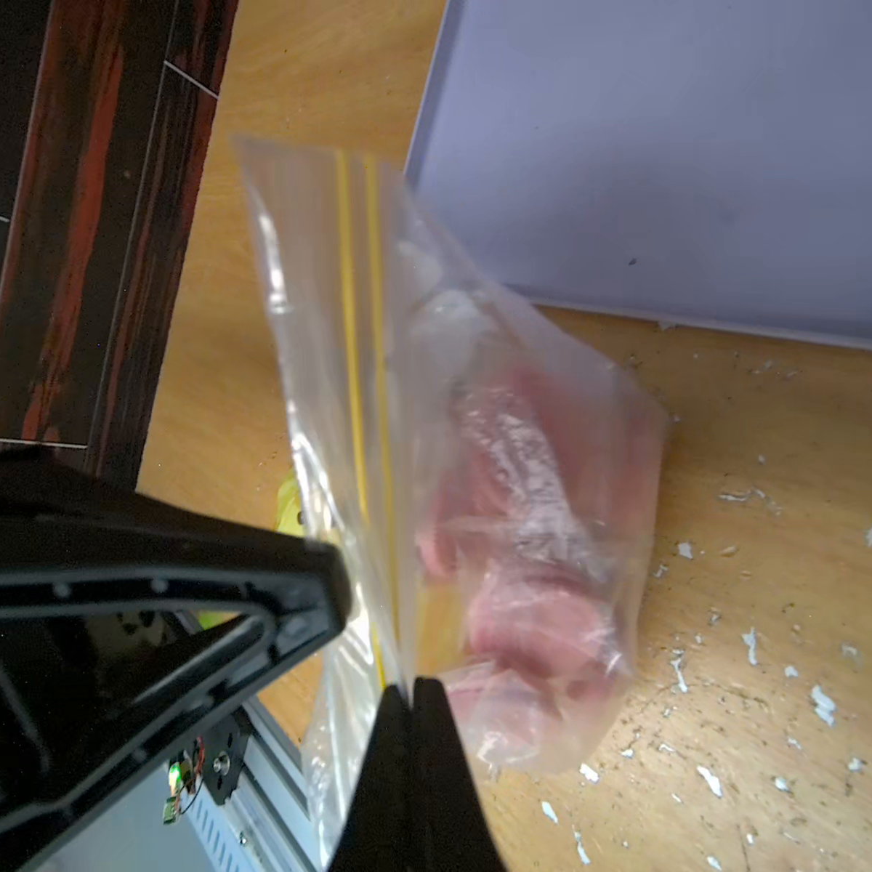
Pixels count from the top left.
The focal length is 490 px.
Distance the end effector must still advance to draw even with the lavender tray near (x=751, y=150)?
Approx. 16 cm.
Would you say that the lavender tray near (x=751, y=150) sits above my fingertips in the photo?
Yes.
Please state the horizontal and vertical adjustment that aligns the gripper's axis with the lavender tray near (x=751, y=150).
14 cm right and 10 cm up.
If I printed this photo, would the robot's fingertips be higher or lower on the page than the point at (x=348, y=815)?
Higher.
